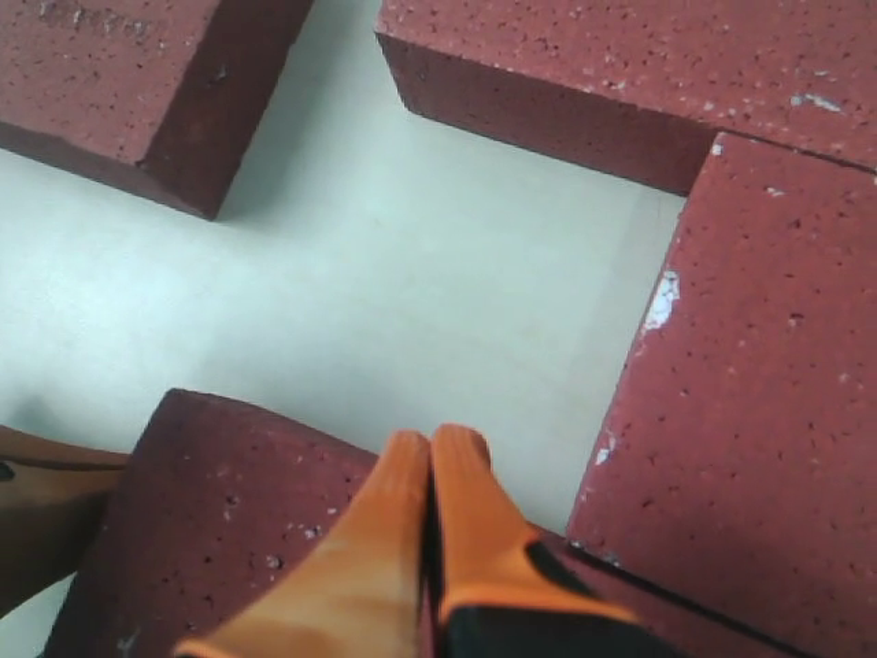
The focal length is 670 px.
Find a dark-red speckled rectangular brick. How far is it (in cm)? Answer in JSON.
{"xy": [726, 492], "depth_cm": 16.5}
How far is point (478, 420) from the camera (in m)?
0.229
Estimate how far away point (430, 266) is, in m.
0.243
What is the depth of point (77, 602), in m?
0.190
